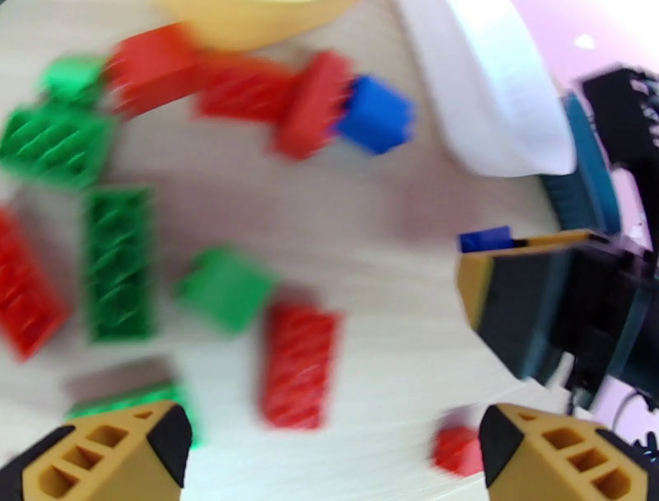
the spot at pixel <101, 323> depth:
11.7 centimetres
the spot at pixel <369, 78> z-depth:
18.4 centimetres
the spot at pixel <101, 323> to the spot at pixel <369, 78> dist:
19.0 centimetres
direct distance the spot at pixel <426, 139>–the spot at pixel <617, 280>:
18.7 centimetres
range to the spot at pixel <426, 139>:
24.6 centimetres
